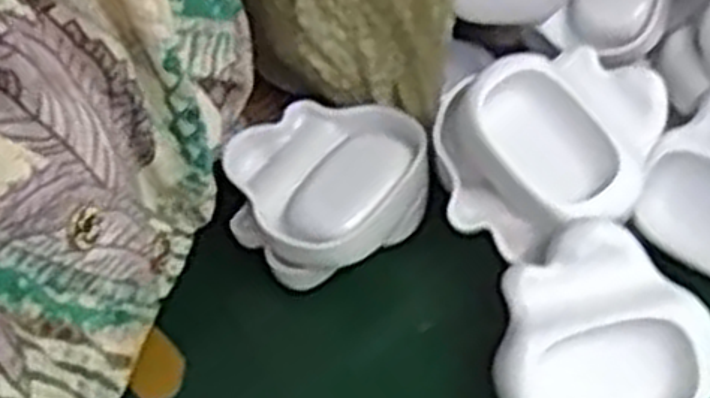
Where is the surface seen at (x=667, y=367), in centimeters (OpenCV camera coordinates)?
(8.8, 4.7, 31.4)

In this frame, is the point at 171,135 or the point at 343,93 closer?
the point at 171,135

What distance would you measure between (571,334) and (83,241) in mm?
136

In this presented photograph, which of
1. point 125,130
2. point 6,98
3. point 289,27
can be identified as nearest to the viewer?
point 6,98

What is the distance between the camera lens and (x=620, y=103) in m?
0.355

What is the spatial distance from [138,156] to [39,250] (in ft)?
0.156

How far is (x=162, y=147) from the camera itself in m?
0.327

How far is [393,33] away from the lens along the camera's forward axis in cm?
37.3

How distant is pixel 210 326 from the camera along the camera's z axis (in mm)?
371

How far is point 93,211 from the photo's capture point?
0.302 m

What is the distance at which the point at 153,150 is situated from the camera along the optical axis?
32.7 cm

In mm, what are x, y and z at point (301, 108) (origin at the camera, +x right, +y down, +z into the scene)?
(-18, -31, 391)

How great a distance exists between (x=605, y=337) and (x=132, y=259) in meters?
0.136

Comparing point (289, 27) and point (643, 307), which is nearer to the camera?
point (643, 307)

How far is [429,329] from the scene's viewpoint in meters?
0.362

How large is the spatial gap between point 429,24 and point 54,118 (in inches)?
4.91

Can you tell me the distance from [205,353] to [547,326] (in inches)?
4.46

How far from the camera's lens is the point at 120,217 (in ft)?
1.040

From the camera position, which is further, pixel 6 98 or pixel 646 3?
pixel 646 3

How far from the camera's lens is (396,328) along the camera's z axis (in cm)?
36.6

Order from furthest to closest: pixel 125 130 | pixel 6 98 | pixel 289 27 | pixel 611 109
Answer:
pixel 289 27
pixel 611 109
pixel 125 130
pixel 6 98

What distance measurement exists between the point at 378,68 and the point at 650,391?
0.139 m

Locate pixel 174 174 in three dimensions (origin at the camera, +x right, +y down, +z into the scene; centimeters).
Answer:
(-5.2, -0.7, 33.4)
